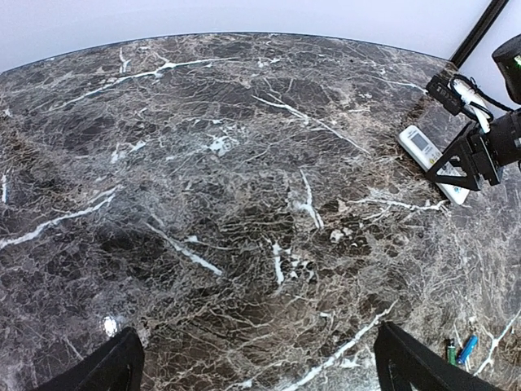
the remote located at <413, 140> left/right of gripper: right
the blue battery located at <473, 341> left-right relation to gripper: right
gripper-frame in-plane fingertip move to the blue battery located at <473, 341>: right: 26.4cm; down: 16.9cm
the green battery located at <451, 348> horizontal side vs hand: right
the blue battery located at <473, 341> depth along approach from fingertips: 8.1cm
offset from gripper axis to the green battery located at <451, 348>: right: 22.0cm; down: 16.2cm
